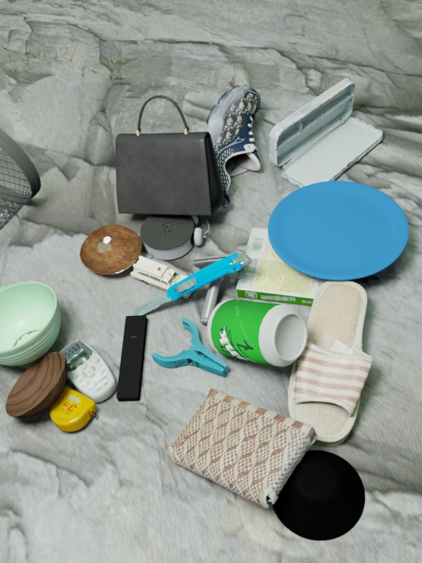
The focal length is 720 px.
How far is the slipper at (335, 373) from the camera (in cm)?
104.2
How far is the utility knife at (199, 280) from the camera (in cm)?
114.5
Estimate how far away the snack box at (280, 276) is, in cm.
117.6
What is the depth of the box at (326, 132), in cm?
130.3
